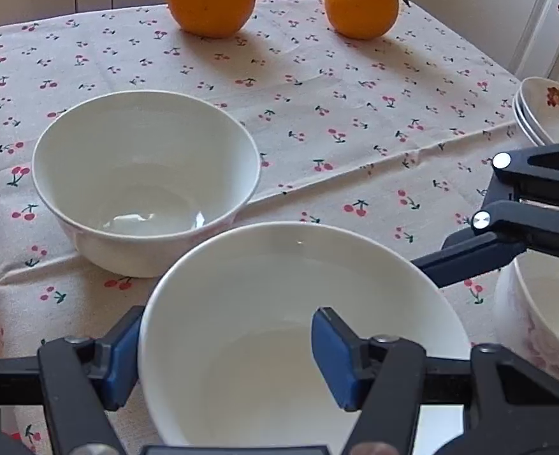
What distance separates the spot at pixel [422, 17] from the camera?
=> 58.5 centimeters
What is the distance between the camera and the spot at pixel [6, 197]?
=> 24.5 centimeters
Give a pixel on a desk, and its distance along the optical axis in centimeters.
=> [303, 108], 36.5 centimeters
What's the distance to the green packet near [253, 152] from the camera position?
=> There isn't a green packet in this view.
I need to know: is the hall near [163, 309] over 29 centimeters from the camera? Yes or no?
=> No hall in view, so I can't say.
